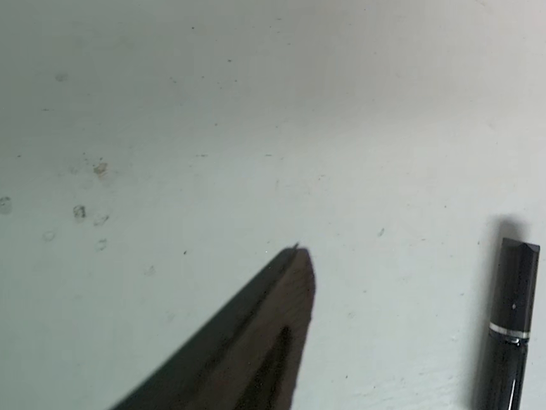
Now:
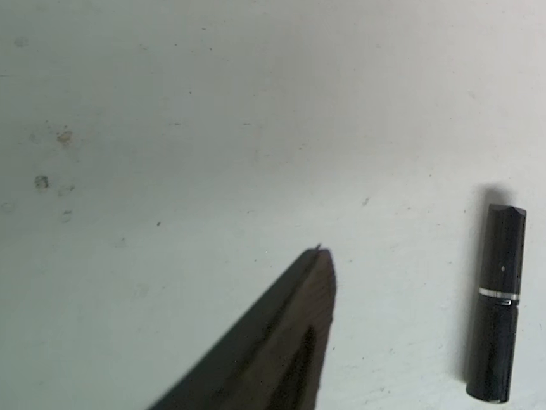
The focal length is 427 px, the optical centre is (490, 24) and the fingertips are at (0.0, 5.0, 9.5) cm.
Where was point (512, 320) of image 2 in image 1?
[521, 357]
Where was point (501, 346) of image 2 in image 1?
[509, 383]
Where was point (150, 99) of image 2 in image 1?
[178, 131]
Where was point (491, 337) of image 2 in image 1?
[500, 373]
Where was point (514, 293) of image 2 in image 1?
[524, 331]
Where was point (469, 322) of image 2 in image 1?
[479, 354]
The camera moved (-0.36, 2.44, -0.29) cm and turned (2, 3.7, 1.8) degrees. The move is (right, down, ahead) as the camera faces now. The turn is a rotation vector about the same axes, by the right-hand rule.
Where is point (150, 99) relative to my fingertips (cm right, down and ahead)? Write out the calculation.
Same point in image 1: (178, 131)
Lens distortion: small
Without the rotation = (178, 131) rotated by (-2, -3.7, -1.8) degrees = (134, 164)
Disparity in y = 164 - 99 = 65 px
Pixels from centre = 164 - 24 = 140 px
Depth = (focal length · move down - pixels from centre · move ahead) / disparity = (427 · 2.44 - 140 · (-0.29)) / 65 = (1041.88 - (-40.6)) / 65 = 1082.48 / 65 = 16.7 cm
Right of the camera ≈ -13.3 cm
Down from the camera ≈ 2.7 cm
Offset = (right, down, depth) - fingertips = (-13.3, 2.7, 16.7) - (0.0, 5.0, 9.5) = (-13.3, -2.3, 7.2) cm
Between the fingers? no
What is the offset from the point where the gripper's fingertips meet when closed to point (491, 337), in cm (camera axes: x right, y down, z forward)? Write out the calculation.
Same point in image 1: (500, 373)
Lens distortion: small
Without the rotation = (500, 373) rotated by (-2, -3.7, -1.8) degrees = (484, 398)
Disparity in y = 398 - 337 = 61 px
Pixels from centre = 398 - 24 = 374 px
Depth = (focal length · move down - pixels from centre · move ahead) / disparity = (427 · 2.44 - 374 · (-0.29)) / 61 = (1041.88 - (-108.46)) / 61 = 1150.34 / 61 = 18.9 cm
Right of the camera ≈ 0.0 cm
Down from the camera ≈ 13.0 cm
Offset = (right, down, depth) - fingertips = (0.0, 13.0, 18.9) - (0.0, 5.0, 9.5) = (0.0, 8.0, 9.4) cm
Between the fingers? no
